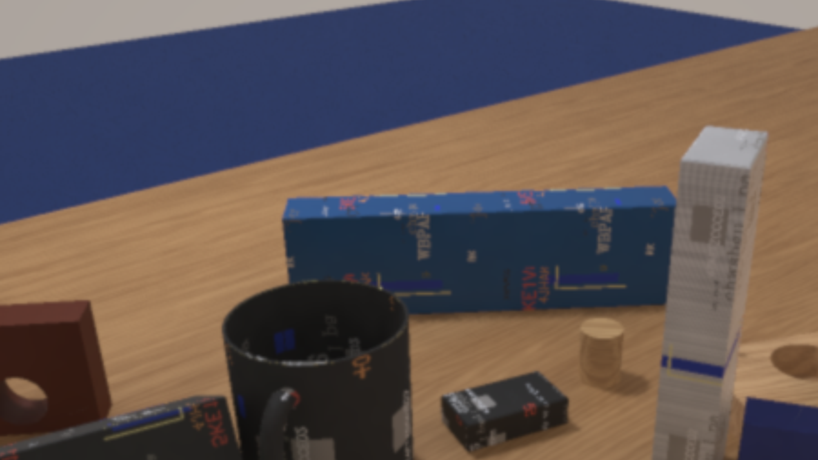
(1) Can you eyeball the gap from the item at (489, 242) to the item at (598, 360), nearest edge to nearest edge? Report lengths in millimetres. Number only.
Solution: 76
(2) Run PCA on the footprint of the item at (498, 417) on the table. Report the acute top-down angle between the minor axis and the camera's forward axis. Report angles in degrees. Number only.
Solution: 22
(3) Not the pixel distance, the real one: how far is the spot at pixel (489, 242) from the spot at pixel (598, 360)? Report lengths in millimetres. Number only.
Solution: 118
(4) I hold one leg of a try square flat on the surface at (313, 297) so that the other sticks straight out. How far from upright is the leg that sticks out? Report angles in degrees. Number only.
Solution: 90
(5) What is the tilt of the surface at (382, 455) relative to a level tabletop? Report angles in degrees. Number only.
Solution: 89
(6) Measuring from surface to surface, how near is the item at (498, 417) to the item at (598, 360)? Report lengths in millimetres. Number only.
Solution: 30
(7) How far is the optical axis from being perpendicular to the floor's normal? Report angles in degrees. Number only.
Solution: 22
